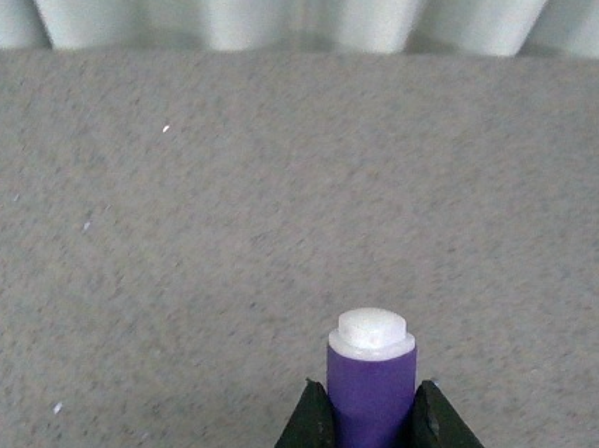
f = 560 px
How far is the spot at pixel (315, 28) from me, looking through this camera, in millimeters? Depth: 524 millimeters.
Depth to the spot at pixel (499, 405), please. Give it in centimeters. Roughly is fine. I'd estimate 37 centimeters.
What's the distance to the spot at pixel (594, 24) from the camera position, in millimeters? I'd say 530 millimeters.
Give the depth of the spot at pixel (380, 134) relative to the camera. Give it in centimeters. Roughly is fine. About 48 centimeters from the camera.
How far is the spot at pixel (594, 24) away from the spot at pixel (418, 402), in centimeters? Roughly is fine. Around 55 centimeters.
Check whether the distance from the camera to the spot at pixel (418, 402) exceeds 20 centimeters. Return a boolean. False
